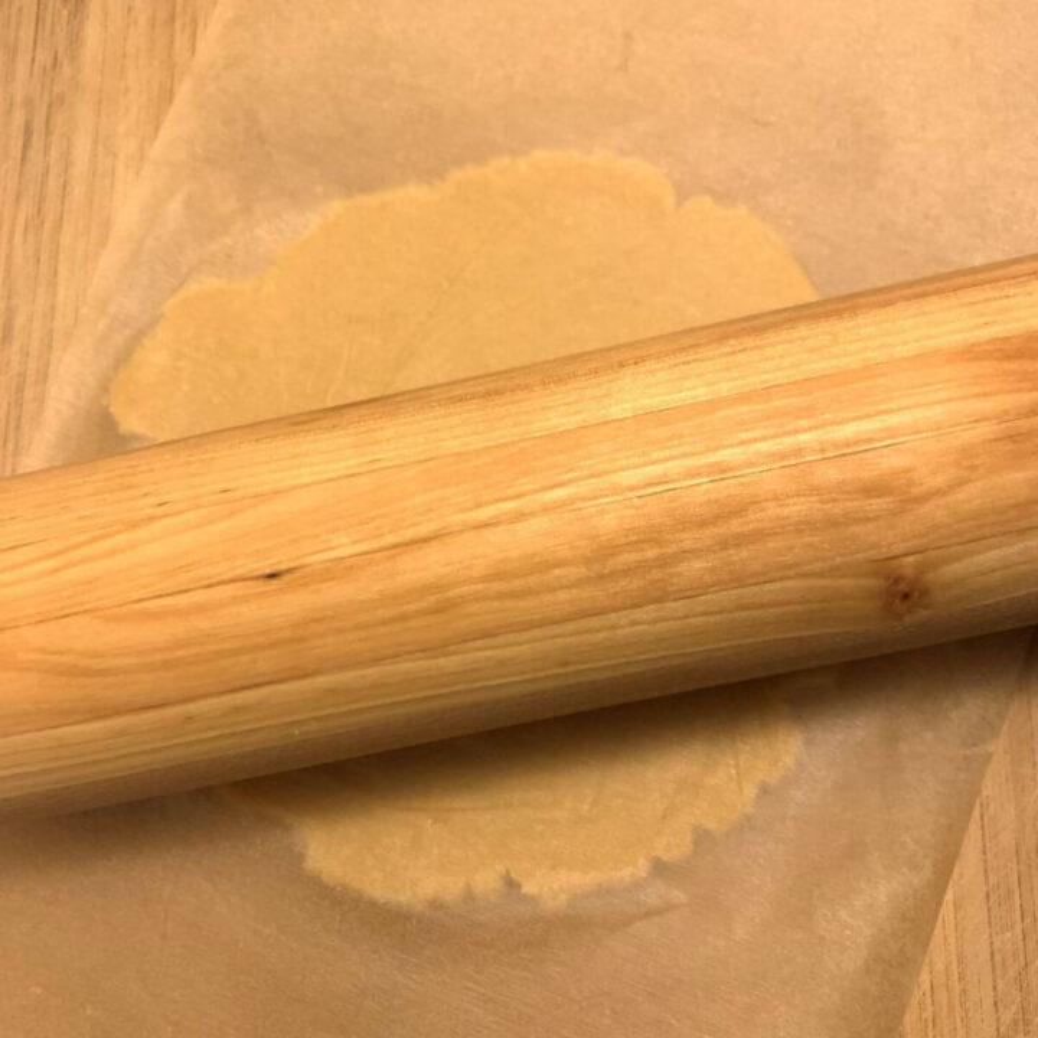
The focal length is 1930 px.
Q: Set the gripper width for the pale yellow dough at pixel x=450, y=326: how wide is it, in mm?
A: approx. 140 mm
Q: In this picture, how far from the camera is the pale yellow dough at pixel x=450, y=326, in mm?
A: approx. 374 mm
